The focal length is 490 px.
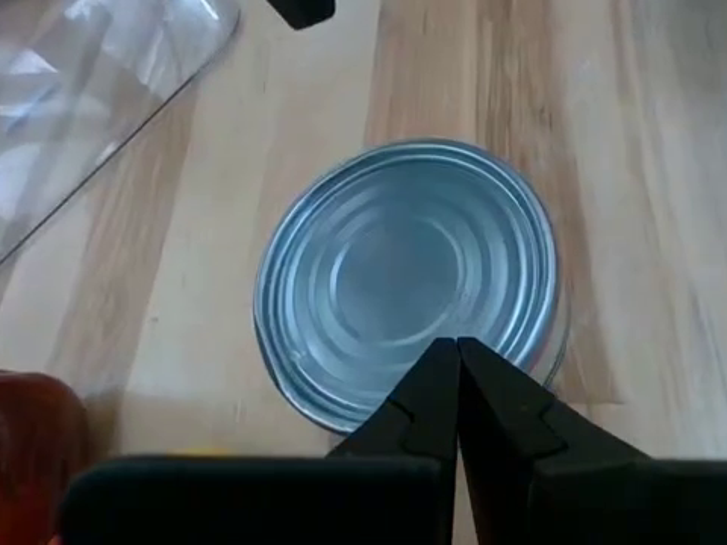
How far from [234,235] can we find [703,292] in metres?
0.161

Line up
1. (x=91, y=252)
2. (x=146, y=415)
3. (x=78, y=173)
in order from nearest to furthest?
(x=146, y=415) < (x=91, y=252) < (x=78, y=173)

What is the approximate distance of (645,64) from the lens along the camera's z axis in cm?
15.3

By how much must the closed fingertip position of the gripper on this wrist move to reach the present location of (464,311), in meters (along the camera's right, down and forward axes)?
(0.002, -0.010, 0.005)

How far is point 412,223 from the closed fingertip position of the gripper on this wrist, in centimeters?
3.7

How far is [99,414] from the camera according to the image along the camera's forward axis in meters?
0.192

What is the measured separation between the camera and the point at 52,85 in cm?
30.6

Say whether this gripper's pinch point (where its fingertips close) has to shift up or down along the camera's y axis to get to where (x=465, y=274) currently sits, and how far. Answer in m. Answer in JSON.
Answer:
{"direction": "up", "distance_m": 0.018}

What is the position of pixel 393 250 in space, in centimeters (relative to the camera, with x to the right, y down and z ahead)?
(0.8, -0.6, 12.5)

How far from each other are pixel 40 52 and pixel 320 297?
314 mm

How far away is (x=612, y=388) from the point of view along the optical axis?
0.122 metres

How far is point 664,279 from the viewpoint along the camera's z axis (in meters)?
0.126

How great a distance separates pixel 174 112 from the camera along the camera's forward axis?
247 mm

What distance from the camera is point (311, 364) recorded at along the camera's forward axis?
122 millimetres

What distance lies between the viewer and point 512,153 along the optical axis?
16.0 cm

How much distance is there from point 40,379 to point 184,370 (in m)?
0.042

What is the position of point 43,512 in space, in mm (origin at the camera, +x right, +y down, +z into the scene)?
(-92, 70, 151)

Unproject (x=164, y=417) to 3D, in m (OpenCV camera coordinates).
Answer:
(-0.069, 0.051, 0.179)

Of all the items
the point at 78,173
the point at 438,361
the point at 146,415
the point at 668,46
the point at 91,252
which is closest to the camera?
the point at 438,361

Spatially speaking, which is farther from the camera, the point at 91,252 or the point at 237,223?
the point at 91,252

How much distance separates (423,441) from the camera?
0.062 metres

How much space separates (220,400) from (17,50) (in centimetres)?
31.0

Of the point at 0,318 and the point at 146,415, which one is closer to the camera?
the point at 146,415

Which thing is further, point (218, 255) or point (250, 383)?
point (218, 255)

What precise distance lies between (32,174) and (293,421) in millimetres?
215

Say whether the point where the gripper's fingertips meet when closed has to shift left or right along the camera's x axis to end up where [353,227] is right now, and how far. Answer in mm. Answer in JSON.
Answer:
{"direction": "left", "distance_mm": 23}

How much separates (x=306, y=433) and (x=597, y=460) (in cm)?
11.2
